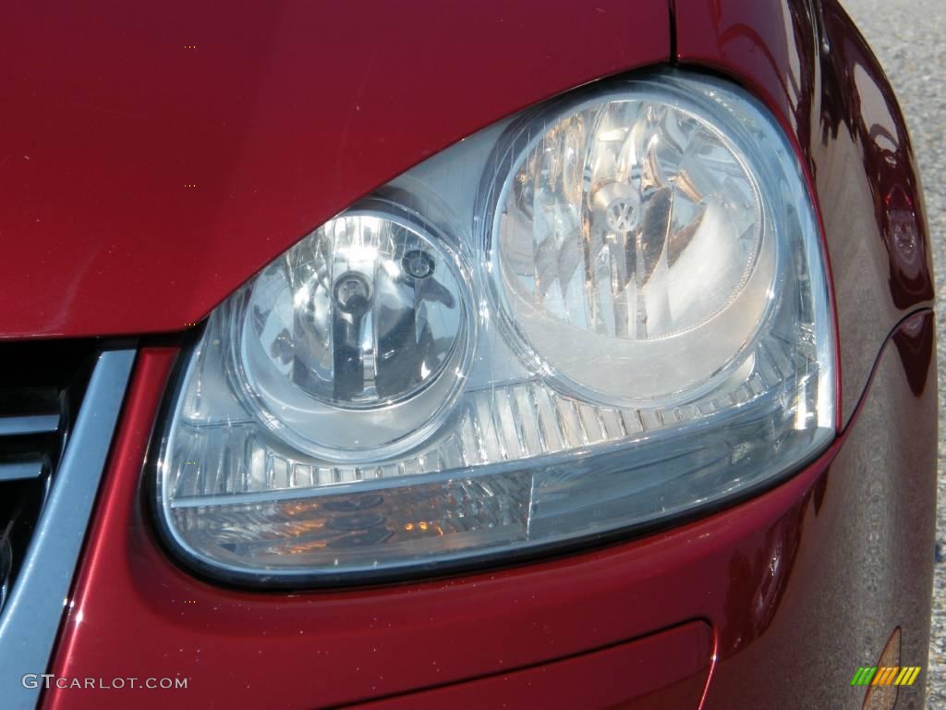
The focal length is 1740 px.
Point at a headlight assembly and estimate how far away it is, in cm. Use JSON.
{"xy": [516, 348], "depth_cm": 110.6}
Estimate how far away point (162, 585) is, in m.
1.009
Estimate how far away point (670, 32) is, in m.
1.081
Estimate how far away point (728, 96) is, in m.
1.100
